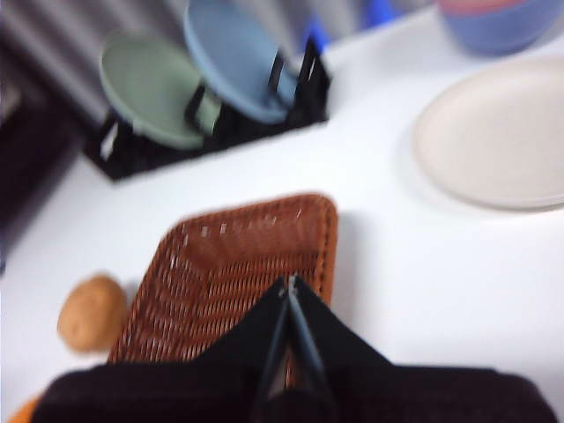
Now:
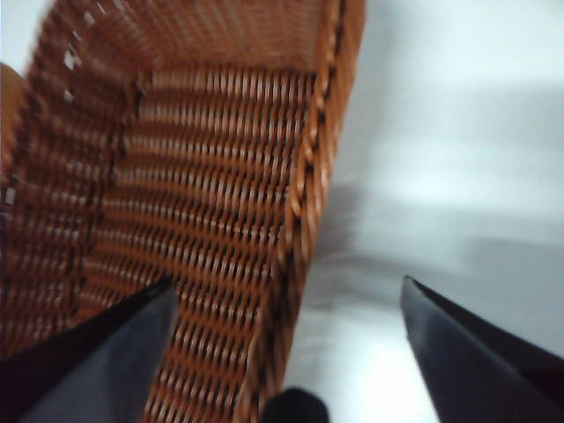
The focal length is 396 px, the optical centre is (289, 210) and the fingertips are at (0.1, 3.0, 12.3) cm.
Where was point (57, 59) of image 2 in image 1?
[167, 262]
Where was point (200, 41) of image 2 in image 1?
[249, 246]
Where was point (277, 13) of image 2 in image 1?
[294, 222]
